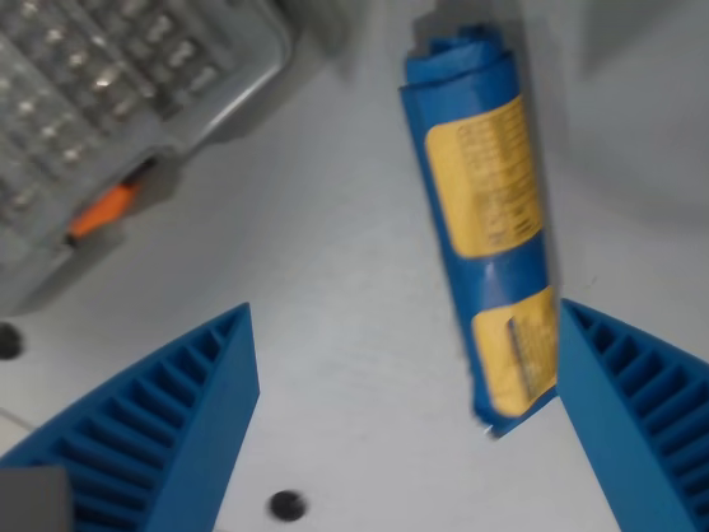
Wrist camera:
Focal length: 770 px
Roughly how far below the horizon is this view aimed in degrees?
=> 68
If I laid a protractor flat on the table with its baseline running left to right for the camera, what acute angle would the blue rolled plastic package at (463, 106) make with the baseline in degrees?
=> 75
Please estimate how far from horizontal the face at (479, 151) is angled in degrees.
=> 8
